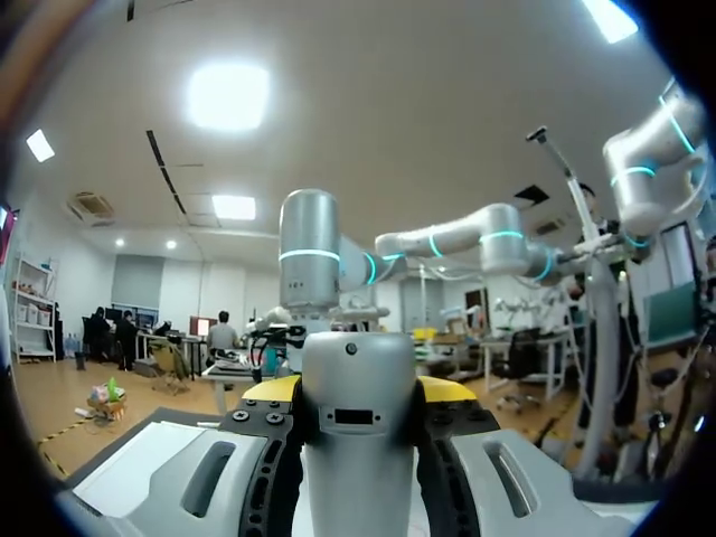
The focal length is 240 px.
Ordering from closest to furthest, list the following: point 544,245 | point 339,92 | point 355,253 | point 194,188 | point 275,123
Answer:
point 355,253 < point 544,245 < point 339,92 < point 275,123 < point 194,188

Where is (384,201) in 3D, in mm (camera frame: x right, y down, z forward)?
(266, -978, 2984)

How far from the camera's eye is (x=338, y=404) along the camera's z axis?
2.97 inches

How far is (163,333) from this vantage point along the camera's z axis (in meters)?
3.216

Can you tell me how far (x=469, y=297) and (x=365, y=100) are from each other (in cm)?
490.3

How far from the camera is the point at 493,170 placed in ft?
7.166

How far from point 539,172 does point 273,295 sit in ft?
16.043

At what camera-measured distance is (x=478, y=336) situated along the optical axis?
4112mm

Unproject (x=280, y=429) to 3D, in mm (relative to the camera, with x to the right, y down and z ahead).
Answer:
(-27, 49, 61)

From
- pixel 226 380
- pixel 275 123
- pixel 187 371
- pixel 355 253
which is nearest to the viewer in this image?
pixel 355 253

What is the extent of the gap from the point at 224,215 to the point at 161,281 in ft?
8.355

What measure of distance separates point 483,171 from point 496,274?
2.279 m

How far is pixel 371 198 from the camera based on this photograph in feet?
9.574

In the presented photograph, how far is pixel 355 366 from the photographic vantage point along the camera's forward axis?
0.256 feet

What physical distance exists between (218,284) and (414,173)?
4.086 meters

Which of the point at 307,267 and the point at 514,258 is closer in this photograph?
the point at 307,267

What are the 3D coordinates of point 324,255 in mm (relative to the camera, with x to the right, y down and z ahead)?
(-56, -31, 339)

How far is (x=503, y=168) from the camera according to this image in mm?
2116

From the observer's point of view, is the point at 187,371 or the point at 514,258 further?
the point at 187,371

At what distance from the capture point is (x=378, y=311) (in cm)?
204.3

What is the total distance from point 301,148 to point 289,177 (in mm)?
496

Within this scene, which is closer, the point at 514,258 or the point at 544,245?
the point at 514,258

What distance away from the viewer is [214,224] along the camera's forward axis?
3.160 metres
